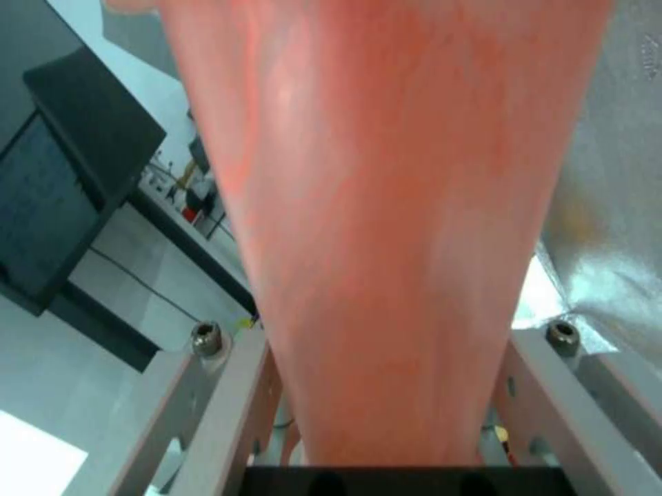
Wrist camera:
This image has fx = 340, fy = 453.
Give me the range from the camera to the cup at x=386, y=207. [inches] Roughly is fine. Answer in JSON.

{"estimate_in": 2}

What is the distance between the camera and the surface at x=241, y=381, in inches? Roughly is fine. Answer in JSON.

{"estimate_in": 3}

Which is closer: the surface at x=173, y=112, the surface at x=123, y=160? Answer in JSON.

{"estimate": "surface at x=123, y=160"}

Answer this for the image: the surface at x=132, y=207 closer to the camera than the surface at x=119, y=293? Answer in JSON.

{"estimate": false}

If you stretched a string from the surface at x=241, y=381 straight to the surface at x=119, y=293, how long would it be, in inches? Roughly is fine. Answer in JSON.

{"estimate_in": 38}

